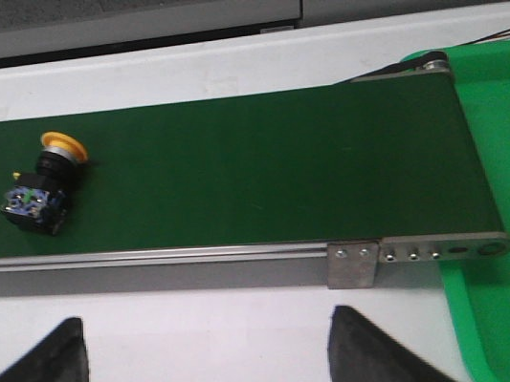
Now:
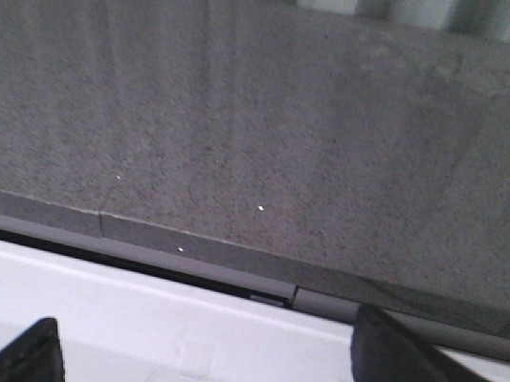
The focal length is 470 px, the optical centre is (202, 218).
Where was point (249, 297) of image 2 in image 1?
[259, 32]
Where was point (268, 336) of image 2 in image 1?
[285, 53]
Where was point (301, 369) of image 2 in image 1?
[323, 65]
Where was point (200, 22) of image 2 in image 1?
out of view
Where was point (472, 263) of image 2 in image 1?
out of view
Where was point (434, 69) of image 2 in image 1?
out of view
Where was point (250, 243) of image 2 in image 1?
out of view
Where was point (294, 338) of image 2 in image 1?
[310, 46]
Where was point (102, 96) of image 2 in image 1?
out of view
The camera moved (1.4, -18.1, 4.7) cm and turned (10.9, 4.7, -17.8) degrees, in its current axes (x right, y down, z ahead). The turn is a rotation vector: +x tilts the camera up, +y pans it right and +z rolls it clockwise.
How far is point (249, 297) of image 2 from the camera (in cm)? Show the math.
Same point in image 1: (259, 32)
Lens distortion: small
Corrected for the turn = (259, 32) rotated by (-10.9, -4.7, 17.8) degrees = (256, 148)
Shift in y = 148 - 297 = -149 px
Pixels from centre = 148 - 218 = -70 px
Depth = (focal length × move down - pixels from centre × move ahead) / shift = (470 × (-18.1) - (-70) × 4.7) / (-149) = (-8507 - (-329)) / (-149) = -8178 / (-149) = 54.9 cm
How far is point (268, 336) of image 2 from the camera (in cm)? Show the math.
Same point in image 1: (285, 53)
Lens distortion: small
Corrected for the turn = (285, 53) rotated by (-10.9, -4.7, 17.8) degrees = (274, 174)
Shift in y = 174 - 336 = -162 px
Pixels from centre = 174 - 218 = -44 px
Depth = (focal length × move down - pixels from centre × move ahead) / shift = (470 × (-18.1) - (-44) × 4.7) / (-162) = (-8507 - (-206.8)) / (-162) = -8300.2 / (-162) = 51.2 cm
